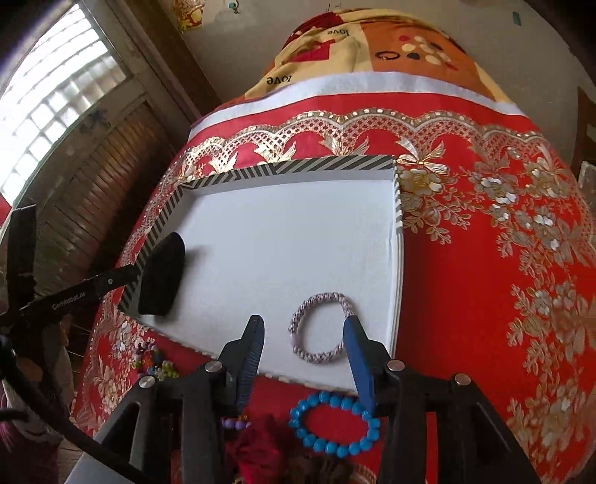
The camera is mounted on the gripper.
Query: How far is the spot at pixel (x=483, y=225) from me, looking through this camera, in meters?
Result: About 0.180m.
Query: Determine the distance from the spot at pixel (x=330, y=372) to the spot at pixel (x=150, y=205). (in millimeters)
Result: It comes to 489mm.
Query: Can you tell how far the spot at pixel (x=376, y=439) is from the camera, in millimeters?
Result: 126mm, roughly.
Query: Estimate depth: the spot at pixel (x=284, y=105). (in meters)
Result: The spot at pixel (x=284, y=105) sits about 0.333m away.
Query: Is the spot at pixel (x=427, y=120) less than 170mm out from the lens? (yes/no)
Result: no
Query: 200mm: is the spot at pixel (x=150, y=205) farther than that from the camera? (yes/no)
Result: yes
